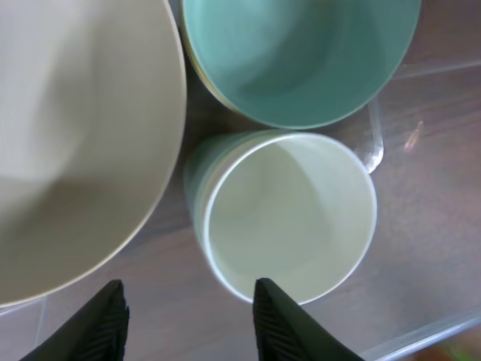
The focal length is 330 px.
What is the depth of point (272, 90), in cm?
20.2
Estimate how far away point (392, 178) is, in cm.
26.7
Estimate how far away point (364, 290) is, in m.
0.293
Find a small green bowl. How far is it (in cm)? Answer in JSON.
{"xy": [296, 58], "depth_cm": 20.3}
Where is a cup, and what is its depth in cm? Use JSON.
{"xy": [249, 216], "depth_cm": 23.2}
